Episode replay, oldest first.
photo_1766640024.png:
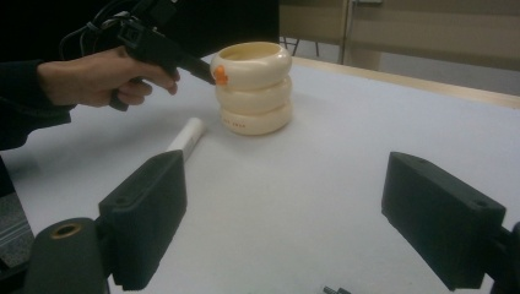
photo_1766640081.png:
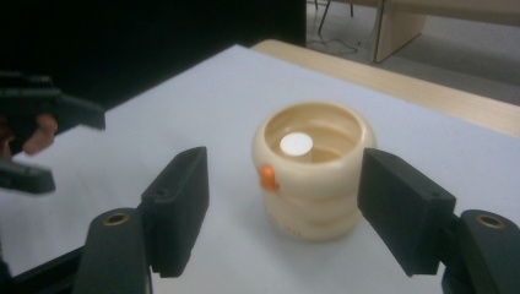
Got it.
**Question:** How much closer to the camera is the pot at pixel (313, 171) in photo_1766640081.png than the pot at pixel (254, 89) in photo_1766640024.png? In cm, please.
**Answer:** 12.2

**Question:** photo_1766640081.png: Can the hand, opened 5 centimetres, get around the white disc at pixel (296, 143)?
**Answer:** Yes.

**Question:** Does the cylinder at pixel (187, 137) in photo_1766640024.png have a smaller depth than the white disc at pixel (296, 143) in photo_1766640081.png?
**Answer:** No.

